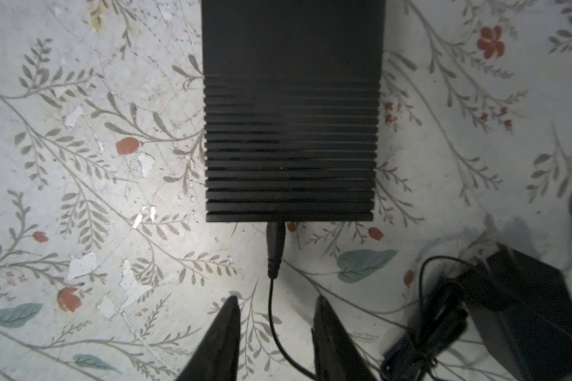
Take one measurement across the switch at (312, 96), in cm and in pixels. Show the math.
Physical size ≈ 6.5 cm
Endpoints: (204, 96), (380, 96)
Size in pixels = 380 − 204 = 176 px
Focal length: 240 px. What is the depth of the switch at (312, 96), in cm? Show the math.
Depth = focal length × physical size / size in pixels = 240 × 6.5 / 176 = 8.9 cm
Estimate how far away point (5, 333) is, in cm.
12.0
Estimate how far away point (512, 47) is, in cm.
11.5
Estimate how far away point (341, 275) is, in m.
0.126
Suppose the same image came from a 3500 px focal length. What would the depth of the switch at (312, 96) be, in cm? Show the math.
Depth = focal length × physical size / size in pixels = 3500 × 6.5 / 176 = 129.3 cm
